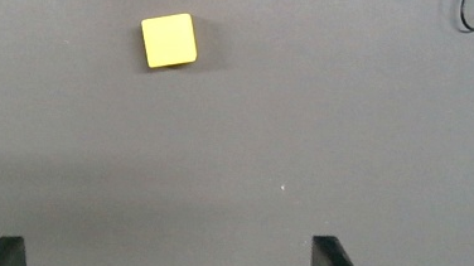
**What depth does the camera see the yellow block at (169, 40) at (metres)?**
The yellow block at (169, 40) sits about 0.510 m away.

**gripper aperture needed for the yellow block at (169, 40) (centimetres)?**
It measures about 5.1 cm.

